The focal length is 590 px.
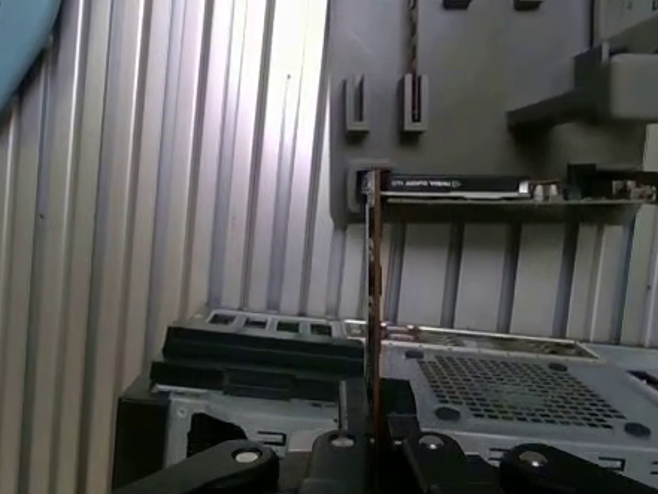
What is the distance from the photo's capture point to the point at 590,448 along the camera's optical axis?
0.23 meters

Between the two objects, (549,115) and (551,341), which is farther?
(551,341)

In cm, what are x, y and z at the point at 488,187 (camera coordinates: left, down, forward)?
(-8.6, -3.2, 31.6)

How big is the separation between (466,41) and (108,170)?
25.0 cm

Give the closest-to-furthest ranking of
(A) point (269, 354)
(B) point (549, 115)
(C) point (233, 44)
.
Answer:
1. (A) point (269, 354)
2. (B) point (549, 115)
3. (C) point (233, 44)

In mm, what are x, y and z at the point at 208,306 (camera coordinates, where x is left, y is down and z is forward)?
(80, 39, 394)

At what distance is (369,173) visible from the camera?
335 millimetres

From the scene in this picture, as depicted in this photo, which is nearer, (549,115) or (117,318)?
(549,115)

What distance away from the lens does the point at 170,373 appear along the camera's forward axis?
0.800ft

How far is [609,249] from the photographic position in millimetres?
402

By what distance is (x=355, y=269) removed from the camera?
15.61 inches

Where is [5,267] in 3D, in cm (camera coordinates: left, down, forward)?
(21.7, 1.4, 39.2)

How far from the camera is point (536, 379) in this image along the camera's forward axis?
307 mm

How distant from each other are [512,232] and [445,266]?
0.05 metres

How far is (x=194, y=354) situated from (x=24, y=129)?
224mm

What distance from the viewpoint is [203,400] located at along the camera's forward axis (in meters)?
0.23

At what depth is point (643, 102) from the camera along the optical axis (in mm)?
249

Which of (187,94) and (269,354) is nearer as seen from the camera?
(269,354)

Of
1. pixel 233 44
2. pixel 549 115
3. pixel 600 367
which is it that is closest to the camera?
pixel 549 115

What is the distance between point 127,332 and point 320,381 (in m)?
0.20

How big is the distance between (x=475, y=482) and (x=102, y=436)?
0.36m

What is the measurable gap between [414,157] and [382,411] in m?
0.26

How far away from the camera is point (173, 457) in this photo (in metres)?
0.23
